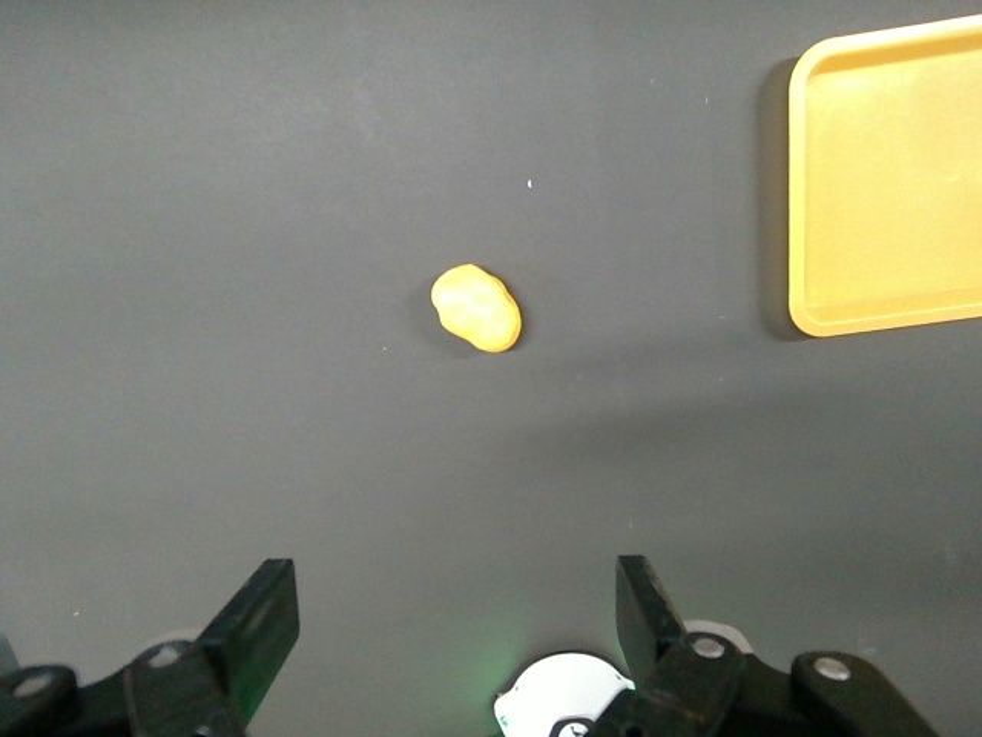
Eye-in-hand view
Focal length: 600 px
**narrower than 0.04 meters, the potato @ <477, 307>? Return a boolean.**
false

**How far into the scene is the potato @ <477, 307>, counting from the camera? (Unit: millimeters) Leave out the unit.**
553

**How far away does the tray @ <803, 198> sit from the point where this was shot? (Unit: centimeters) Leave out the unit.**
54.6

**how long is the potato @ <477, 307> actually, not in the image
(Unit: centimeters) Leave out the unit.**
9.4

